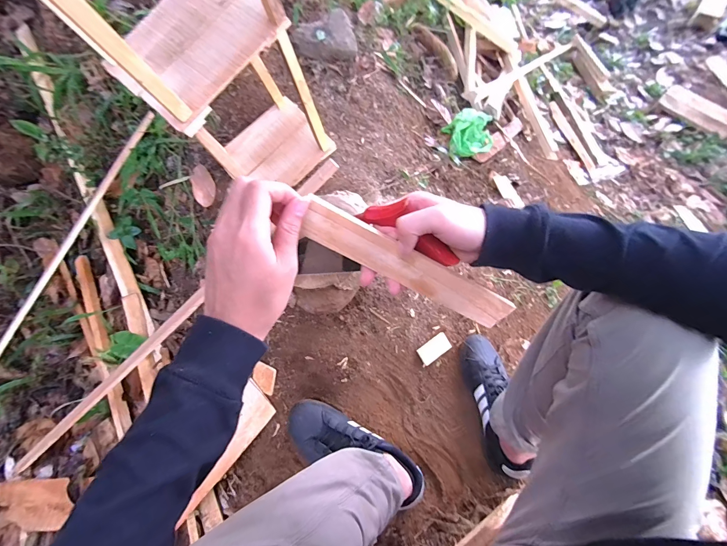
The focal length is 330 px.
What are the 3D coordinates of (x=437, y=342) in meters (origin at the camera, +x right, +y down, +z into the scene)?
(0.160, 0.150, 0.719)

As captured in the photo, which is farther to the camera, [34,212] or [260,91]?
[34,212]

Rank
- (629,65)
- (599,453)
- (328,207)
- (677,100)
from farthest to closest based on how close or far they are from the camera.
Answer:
(629,65) > (677,100) > (599,453) > (328,207)

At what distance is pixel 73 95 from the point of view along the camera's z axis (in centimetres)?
83.9

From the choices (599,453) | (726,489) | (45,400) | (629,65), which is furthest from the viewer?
(629,65)

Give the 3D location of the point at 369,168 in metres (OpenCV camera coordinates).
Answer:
(0.017, -0.271, 0.849)

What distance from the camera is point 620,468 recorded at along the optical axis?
0.34 meters

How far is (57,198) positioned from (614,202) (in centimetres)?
184.1

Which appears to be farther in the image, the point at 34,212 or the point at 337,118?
the point at 34,212

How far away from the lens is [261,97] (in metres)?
0.87

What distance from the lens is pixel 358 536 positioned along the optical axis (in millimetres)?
395

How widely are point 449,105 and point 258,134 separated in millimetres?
648

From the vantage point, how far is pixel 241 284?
251mm

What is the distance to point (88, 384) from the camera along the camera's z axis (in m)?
0.91

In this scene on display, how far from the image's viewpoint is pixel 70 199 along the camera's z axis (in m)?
0.98

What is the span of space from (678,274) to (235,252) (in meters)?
0.36

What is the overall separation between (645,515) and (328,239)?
42.6 centimetres

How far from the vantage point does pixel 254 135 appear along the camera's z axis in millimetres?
843

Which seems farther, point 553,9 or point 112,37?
point 553,9

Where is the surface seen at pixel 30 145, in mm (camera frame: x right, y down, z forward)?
(-1031, -396, 1009)

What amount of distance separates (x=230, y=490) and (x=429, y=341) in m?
0.55

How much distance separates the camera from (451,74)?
1.12 m

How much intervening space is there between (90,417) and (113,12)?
1.03 m
